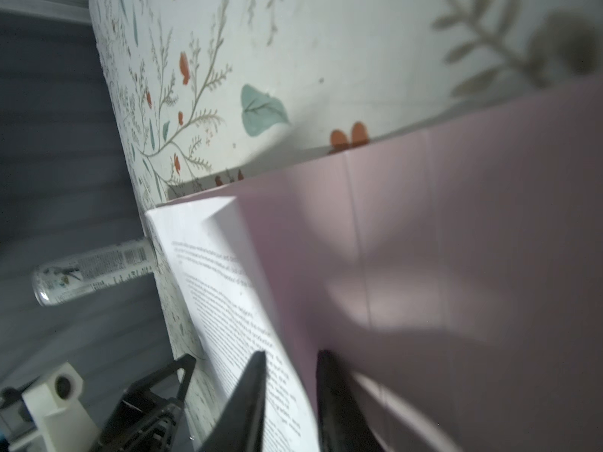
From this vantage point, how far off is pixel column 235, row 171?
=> 12.1 cm
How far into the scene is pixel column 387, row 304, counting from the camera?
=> 6.5 cm
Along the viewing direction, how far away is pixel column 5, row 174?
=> 38.0 cm
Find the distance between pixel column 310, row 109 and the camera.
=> 7.4 cm
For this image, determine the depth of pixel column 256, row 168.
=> 10.6 cm
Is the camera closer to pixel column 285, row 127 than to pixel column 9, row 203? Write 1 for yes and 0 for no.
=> 1
